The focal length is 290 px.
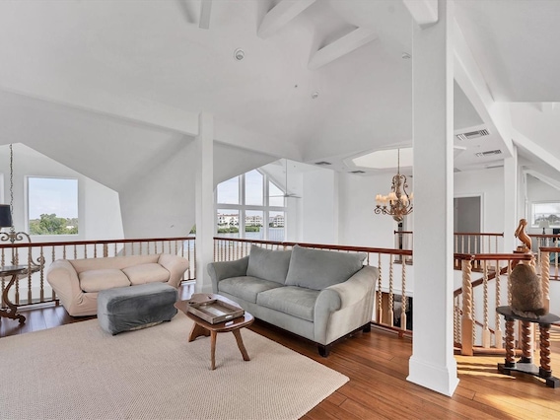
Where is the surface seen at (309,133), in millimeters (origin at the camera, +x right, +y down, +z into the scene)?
(628, -1662, 6314)

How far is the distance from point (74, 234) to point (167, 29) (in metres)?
6.34

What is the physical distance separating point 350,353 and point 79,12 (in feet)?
14.8

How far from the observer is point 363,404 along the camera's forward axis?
1968 millimetres

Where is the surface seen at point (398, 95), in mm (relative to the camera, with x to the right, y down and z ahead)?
(1986, -1924, 4884)

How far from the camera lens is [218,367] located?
2407 millimetres

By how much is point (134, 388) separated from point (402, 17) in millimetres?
3802

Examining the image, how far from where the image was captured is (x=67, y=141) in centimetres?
445

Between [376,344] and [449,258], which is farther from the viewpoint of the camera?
[376,344]

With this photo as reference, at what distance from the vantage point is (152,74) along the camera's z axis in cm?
399

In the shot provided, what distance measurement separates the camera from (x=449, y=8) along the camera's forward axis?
2.14 meters

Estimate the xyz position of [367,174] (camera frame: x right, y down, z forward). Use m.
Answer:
(2.46, -1.02, 8.24)

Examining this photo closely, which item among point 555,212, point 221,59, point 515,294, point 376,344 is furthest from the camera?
point 555,212

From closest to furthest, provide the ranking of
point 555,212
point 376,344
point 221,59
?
point 376,344 < point 221,59 < point 555,212

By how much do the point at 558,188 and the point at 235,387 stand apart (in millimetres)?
10403

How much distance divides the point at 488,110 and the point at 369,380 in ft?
11.5

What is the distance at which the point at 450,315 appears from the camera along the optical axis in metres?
2.16

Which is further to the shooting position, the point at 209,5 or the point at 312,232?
the point at 312,232

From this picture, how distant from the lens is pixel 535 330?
306 centimetres

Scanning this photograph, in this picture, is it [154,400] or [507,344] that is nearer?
[154,400]

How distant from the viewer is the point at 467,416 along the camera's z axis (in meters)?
1.85

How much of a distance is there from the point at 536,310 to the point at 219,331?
2460 millimetres

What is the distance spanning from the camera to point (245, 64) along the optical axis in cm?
434
